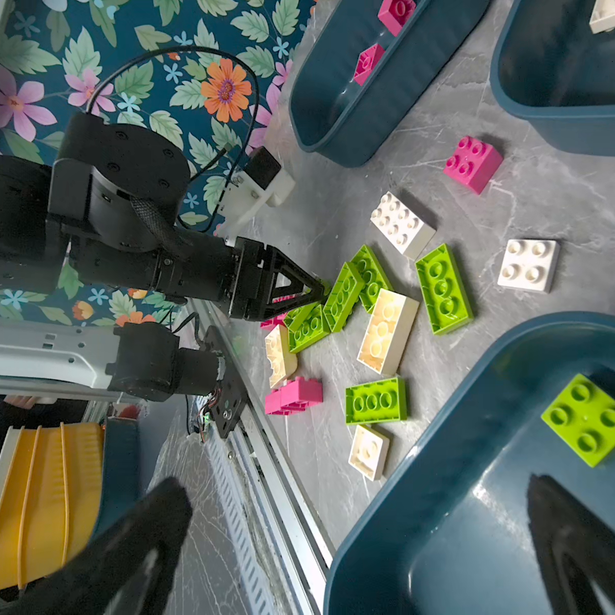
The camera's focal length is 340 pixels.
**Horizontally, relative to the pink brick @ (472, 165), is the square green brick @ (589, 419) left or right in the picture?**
Right

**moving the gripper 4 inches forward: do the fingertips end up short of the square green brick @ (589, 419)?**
No

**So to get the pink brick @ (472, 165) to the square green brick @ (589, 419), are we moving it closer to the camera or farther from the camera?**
Closer

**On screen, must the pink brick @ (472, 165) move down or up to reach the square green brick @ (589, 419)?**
Down

